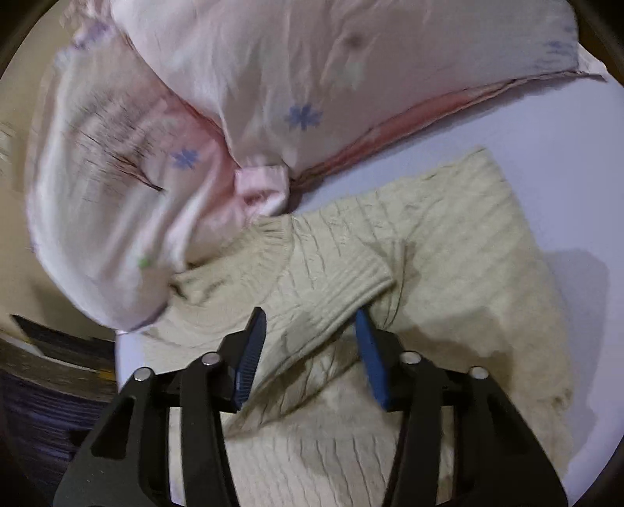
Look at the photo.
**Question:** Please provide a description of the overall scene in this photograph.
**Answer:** A cream-coloured ribbed knit garment lies partly folded on a smooth, pale surface, with two black gripper fingers with blue inner pads extending towards it from the bottom of the view. Behind the garment are pale pink and white cushion-like items printed with small blue flower shapes and a tree-like design.

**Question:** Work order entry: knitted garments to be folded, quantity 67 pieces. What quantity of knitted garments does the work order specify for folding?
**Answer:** 67 pieces

**Question:** Given the sweater at pixel (449,281) and the pillows at pixel (195,117), return the one farther from the camera.
**Answer:** pillows

**Question:** What is the distance between the pillows at pixel (195,117) and the sweater at pixel (449,281), measured point to point in inches? Just the number.
**Answer:** 8.3

**Question:** Depth check: which is nearer the camera, the spot at (181,272) or the spot at (221,192)?
**Answer:** spot at (221,192)

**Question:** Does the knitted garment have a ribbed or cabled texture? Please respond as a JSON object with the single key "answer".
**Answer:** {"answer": "yes"}

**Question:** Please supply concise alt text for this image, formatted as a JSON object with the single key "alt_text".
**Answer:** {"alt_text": "Black gripper fingers with blue pads over a cream knit garment, with pale printed cushions behind it"}

